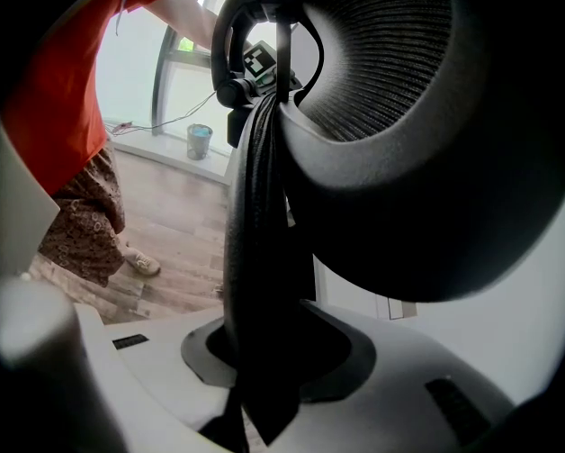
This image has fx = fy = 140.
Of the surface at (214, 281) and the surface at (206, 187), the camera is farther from the surface at (206, 187).
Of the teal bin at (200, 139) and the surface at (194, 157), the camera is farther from the surface at (194, 157).
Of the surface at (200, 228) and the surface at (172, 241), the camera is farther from the surface at (200, 228).
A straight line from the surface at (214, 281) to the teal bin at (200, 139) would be 118 cm long.
